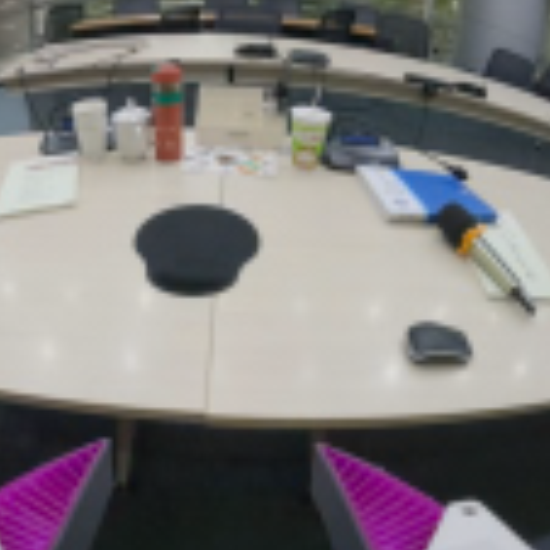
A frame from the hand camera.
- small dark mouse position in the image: (440,343)
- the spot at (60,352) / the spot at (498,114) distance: 2404 mm
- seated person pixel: Not in view
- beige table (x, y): (231,323)
